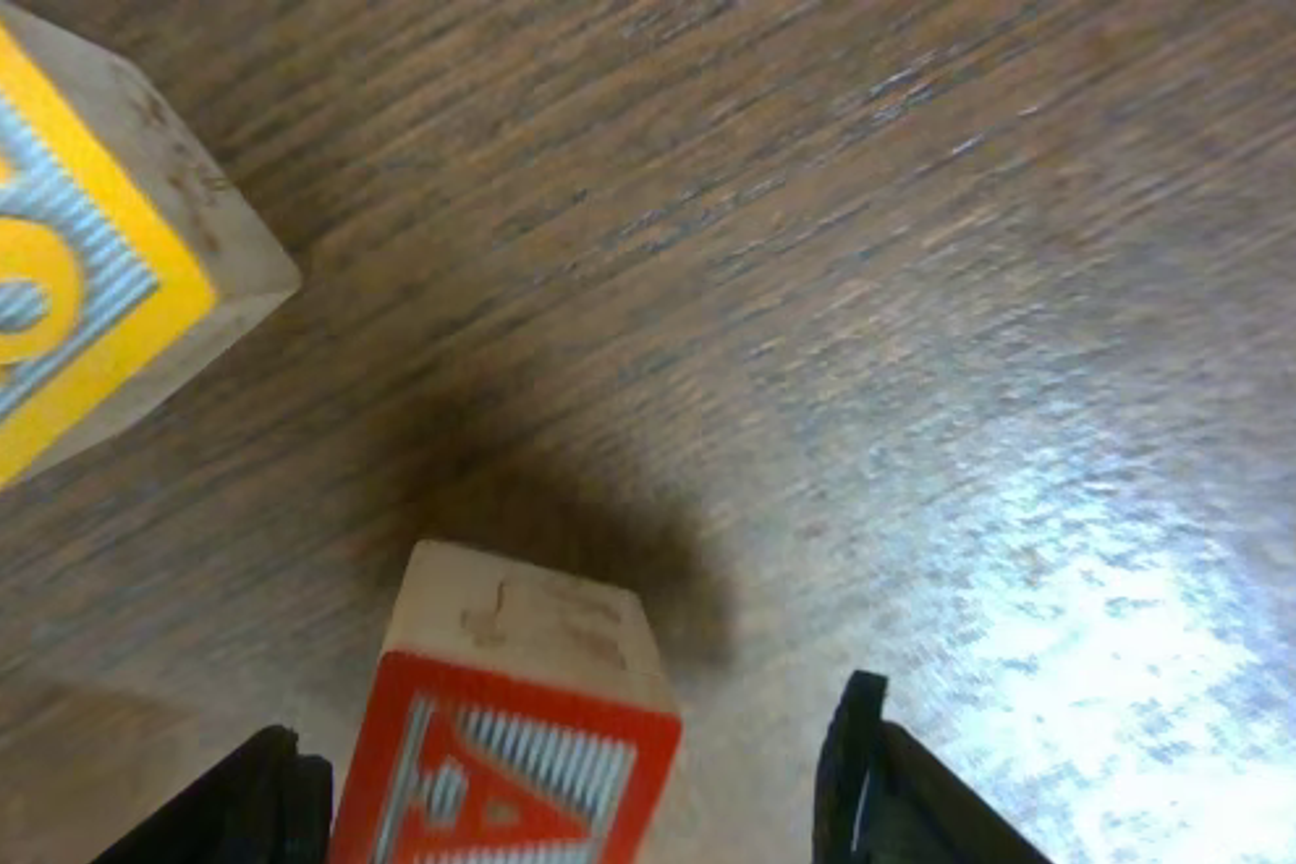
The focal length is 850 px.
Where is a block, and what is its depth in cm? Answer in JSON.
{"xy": [519, 734], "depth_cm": 8.1}
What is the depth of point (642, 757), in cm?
8.2
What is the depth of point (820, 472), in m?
0.107
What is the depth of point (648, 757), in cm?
8.2
